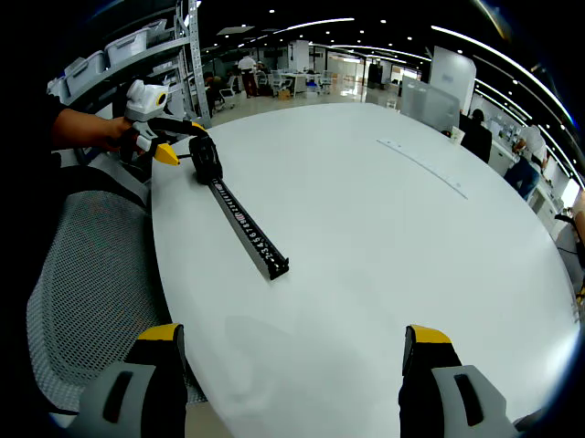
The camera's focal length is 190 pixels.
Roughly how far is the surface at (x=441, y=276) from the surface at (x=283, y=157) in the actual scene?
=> approx. 349 millimeters
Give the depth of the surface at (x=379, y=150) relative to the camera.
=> approx. 407 millimeters
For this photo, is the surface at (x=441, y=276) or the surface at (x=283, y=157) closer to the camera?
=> the surface at (x=441, y=276)
